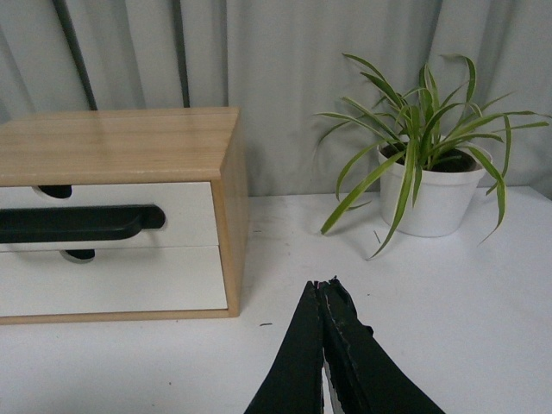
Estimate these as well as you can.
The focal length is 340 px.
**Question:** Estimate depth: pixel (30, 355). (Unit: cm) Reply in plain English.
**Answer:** In camera coordinates, pixel (30, 355) has a depth of 40 centimetres.

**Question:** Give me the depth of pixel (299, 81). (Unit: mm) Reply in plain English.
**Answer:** The distance between the lens and pixel (299, 81) is 589 millimetres.

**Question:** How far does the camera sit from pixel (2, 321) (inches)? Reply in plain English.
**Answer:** Along the camera's viewing axis, pixel (2, 321) is 17 inches out.

